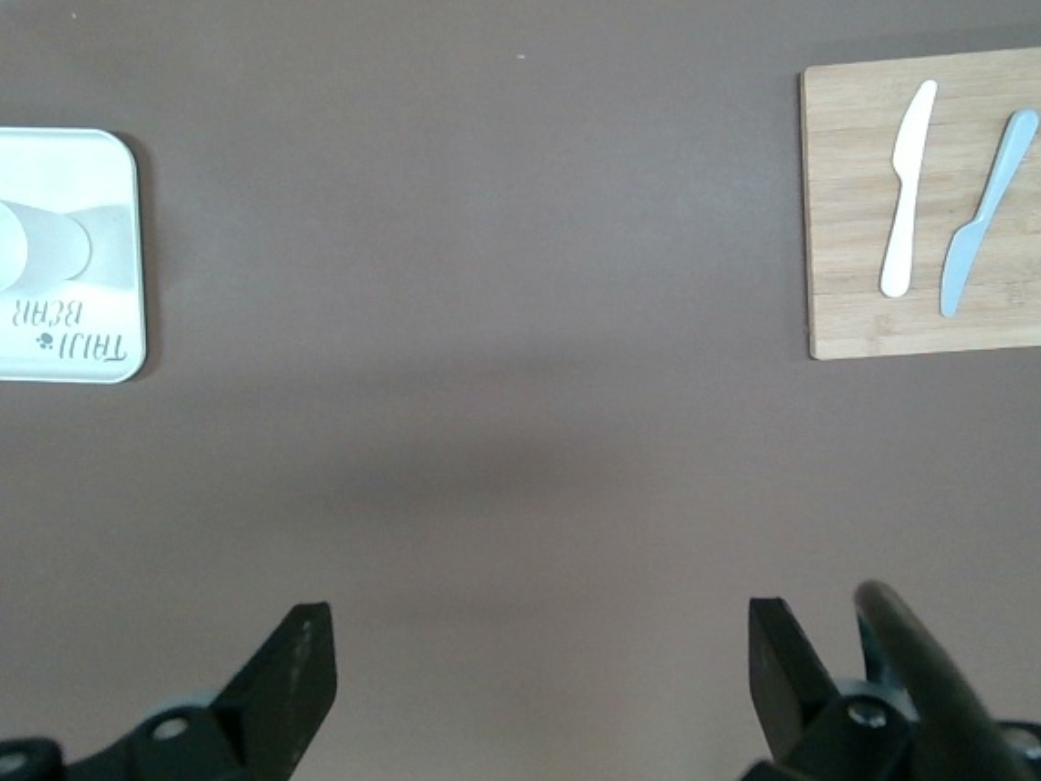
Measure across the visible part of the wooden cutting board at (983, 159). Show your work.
True span ~ 24.1 cm
Opposite edges: (977, 54), (996, 348)
Span in pixels = sqrt((996 - 977)**2 + (348 - 54)**2) = 295 px
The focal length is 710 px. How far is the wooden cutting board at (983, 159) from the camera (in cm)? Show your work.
Distance from the camera = focal length * true span / span in pixels = 710 * 24.1 / 295 = 58.0 cm
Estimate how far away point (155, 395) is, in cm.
63.1
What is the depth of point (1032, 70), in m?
0.562
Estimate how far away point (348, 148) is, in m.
0.598
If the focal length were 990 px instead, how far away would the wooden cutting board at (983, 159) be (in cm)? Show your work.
Distance from the camera = focal length * true span / span in pixels = 990 * 24.1 / 295 = 80.9 cm
